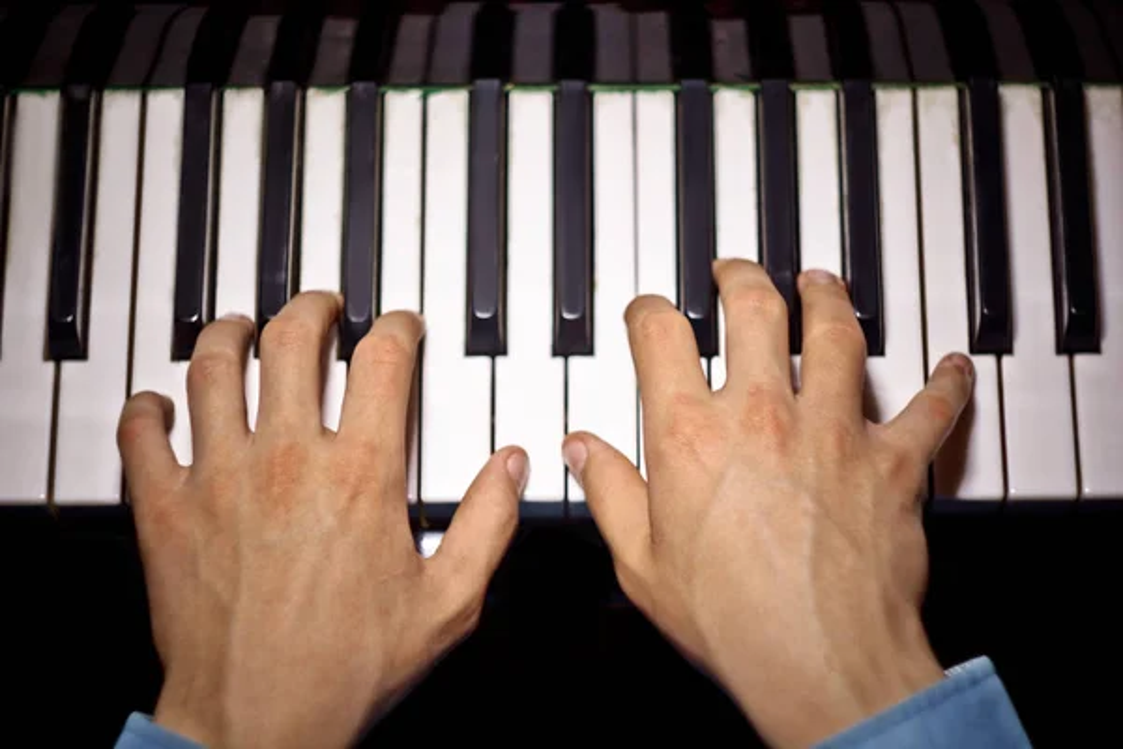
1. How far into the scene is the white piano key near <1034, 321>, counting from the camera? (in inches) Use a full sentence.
The distance from the camera to the white piano key near <1034, 321> is 19.5 in.
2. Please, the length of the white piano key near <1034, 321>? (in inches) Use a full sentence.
The physical length of the white piano key near <1034, 321> comes to roughly 5.5 in.
